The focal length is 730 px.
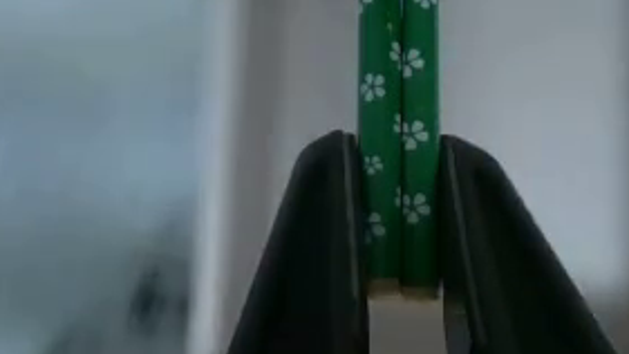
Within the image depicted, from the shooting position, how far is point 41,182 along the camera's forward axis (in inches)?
43.56

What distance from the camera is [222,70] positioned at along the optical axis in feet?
1.818

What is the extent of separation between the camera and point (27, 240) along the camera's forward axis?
1116 mm

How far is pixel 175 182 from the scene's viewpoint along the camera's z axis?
1.050 meters

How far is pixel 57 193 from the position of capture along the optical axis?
43.33 inches

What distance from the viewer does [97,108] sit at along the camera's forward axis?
1.080 m

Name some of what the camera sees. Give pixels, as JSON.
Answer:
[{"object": "chopsticks", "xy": [386, 43]}]

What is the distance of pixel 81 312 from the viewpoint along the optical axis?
1098 millimetres

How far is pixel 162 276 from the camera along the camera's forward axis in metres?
1.061
